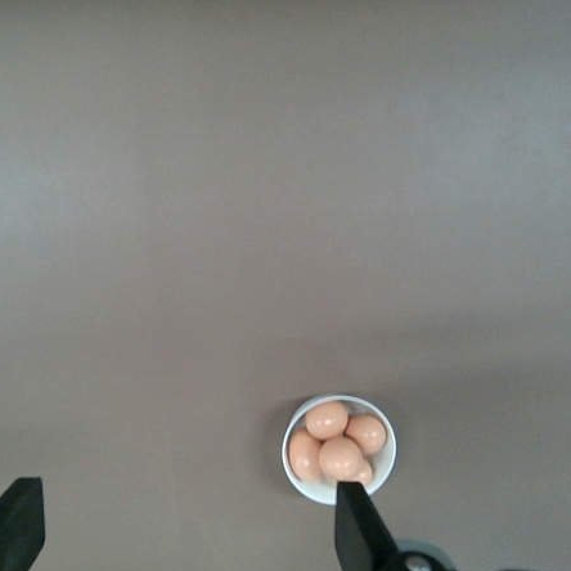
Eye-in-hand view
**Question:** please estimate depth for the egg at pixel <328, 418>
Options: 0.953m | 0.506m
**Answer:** 0.506m

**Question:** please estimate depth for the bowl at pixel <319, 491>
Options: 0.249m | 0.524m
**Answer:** 0.524m

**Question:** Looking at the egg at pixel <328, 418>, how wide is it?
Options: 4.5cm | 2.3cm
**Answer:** 4.5cm

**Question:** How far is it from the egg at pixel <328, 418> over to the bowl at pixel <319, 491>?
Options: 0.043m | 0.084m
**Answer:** 0.084m

